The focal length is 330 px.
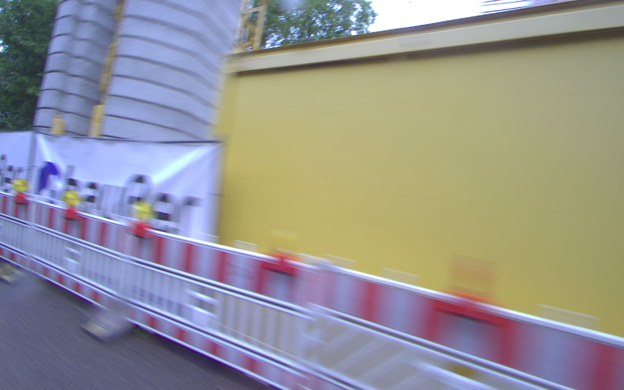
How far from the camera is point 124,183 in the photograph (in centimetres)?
365

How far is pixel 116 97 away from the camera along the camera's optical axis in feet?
15.5

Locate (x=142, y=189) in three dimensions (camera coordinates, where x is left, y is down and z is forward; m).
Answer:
(1.75, -0.05, 3.41)

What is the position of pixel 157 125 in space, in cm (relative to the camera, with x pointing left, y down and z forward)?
(222, -95, 476)

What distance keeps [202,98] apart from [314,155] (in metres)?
3.16

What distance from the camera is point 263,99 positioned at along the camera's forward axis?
3168 mm

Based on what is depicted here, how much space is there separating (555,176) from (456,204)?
0.57 metres

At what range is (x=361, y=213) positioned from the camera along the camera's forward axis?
2560 mm

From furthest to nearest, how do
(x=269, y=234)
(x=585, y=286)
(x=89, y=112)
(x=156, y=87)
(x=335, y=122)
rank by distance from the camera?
(x=89, y=112) → (x=156, y=87) → (x=269, y=234) → (x=335, y=122) → (x=585, y=286)

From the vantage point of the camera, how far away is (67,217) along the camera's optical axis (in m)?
3.74

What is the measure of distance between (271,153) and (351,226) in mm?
1025

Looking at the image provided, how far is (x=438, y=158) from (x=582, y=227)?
89 centimetres

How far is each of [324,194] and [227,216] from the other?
1116 millimetres

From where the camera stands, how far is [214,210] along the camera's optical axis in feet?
10.5

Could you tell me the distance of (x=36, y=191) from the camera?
4.50 metres

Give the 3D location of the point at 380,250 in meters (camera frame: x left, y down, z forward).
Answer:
(-0.50, 0.39, 2.43)

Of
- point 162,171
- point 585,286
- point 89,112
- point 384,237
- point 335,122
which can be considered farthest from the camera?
point 89,112

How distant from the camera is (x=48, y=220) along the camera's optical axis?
164 inches

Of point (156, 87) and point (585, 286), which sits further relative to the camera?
point (156, 87)

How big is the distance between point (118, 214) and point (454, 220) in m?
3.38

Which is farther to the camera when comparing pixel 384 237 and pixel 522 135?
pixel 384 237

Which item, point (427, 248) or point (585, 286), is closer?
point (585, 286)

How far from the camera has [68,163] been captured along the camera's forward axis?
4219mm
